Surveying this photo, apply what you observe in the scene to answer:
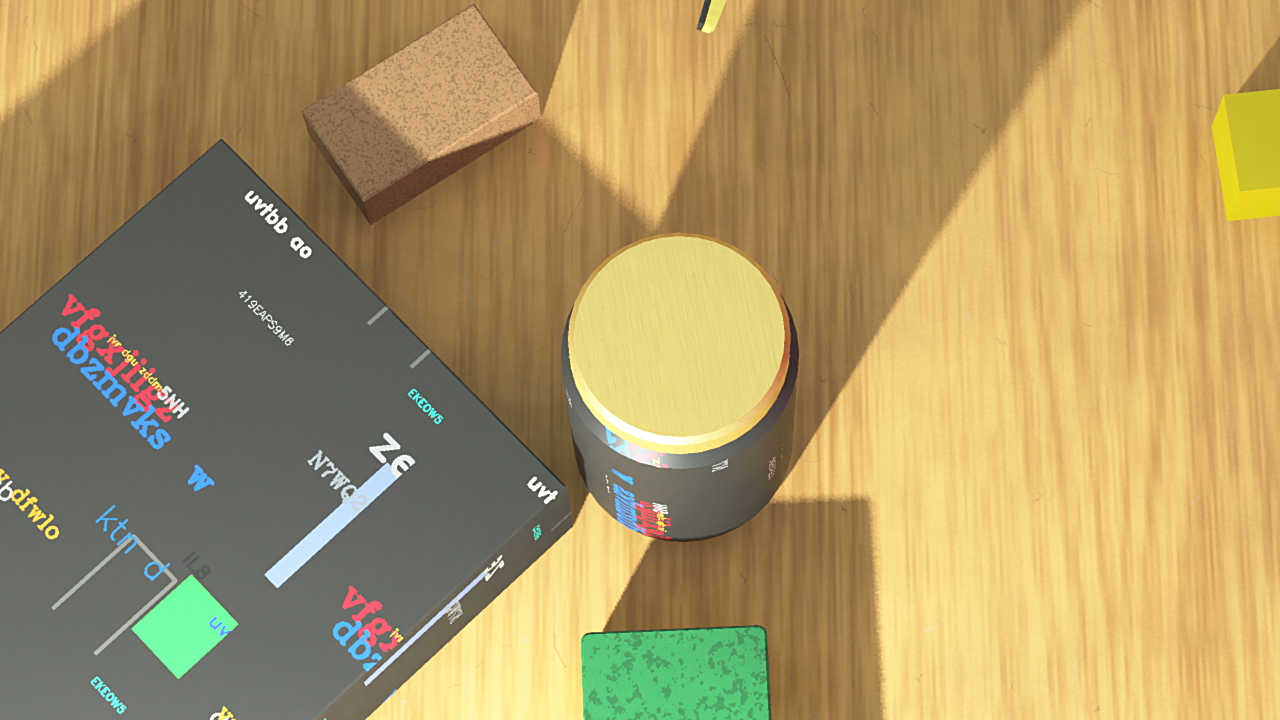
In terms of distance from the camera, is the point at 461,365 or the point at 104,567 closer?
the point at 104,567

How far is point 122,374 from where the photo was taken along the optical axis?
3.928 ft

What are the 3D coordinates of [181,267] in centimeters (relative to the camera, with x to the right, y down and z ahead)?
(-16.3, -3.3, 120.9)

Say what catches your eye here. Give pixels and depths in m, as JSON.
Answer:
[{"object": "jar", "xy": [681, 386], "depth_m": 1.119}]

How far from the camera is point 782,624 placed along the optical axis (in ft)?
4.015

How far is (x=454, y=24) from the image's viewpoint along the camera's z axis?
126.6cm

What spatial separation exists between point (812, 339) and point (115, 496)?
0.861 feet

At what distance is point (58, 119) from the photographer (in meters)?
1.288

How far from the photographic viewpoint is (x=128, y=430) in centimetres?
119.1

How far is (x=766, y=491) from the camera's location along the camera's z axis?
121.2 cm

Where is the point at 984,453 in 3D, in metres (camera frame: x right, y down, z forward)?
(0.126, 0.034, 1.241)

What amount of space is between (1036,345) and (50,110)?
0.382 metres

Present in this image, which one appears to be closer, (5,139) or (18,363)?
(18,363)

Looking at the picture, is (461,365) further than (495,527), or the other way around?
(461,365)

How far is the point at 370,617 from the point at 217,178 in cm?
17.2

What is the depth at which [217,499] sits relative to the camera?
3.881 ft

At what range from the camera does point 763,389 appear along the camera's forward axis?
111.8 cm

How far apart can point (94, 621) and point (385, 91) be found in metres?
0.229
